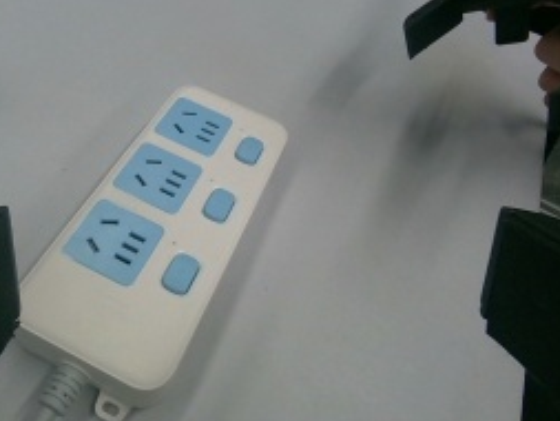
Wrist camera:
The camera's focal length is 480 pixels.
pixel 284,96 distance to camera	34 cm
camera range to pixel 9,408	18 cm
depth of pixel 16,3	32 cm
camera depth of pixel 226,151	25 cm
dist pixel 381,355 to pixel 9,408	17 cm
